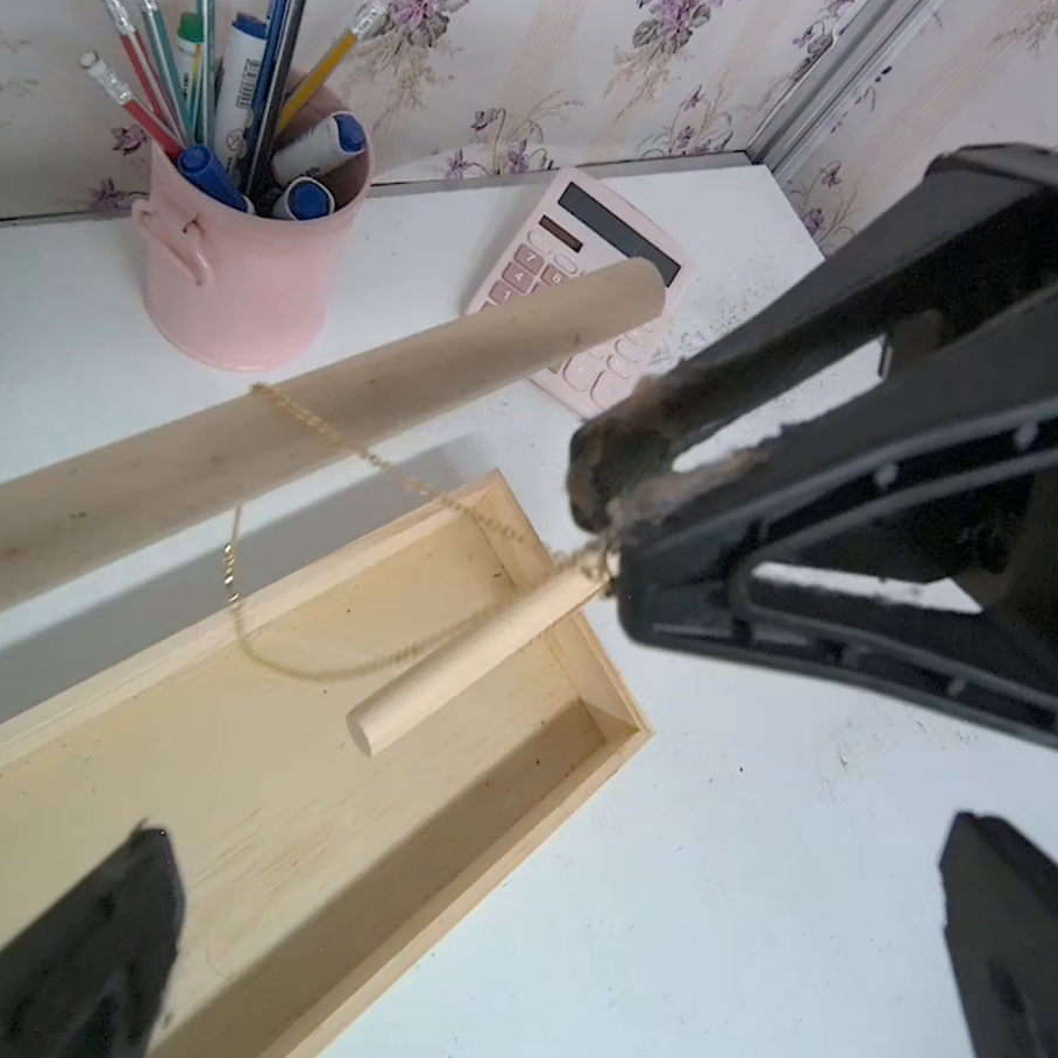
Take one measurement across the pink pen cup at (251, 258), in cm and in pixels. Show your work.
True size ~ 8.7 cm
Edges: (146, 260), (339, 257)
Size in the image = sqrt((339 - 146)**2 + (260 - 257)**2) = 193 px
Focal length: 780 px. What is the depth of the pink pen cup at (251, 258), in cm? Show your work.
Depth = focal length * true size / size in the image = 780 * 8.7 / 193 = 35.2 cm
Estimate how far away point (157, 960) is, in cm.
9.0
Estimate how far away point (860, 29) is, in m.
0.69
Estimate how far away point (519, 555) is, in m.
0.42
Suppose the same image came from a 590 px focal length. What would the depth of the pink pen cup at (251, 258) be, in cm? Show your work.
Depth = focal length * true size / size in the image = 590 * 8.7 / 193 = 26.6 cm
